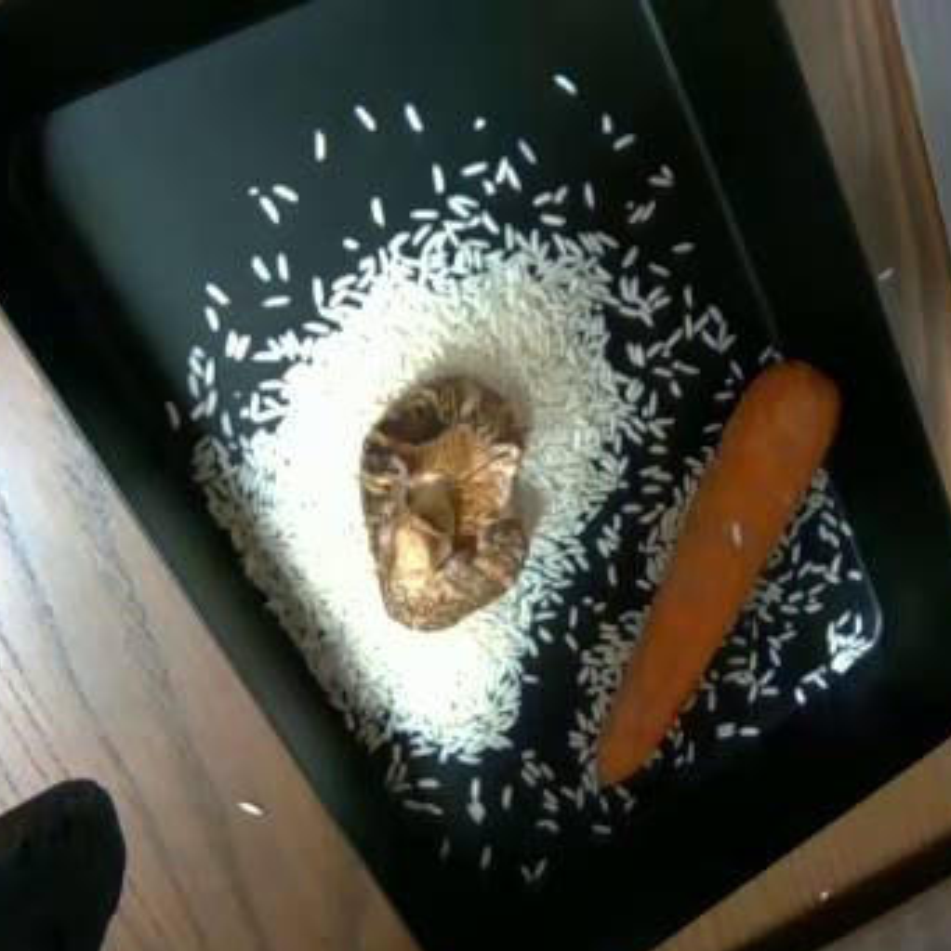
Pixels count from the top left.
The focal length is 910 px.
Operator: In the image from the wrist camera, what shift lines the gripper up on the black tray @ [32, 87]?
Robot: 11.3 cm left; 6.8 cm up.
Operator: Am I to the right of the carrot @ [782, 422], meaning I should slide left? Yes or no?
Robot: No.
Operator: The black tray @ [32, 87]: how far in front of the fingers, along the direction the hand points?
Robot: 14.5 cm.
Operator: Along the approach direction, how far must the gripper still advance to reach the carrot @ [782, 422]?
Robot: 16.5 cm.
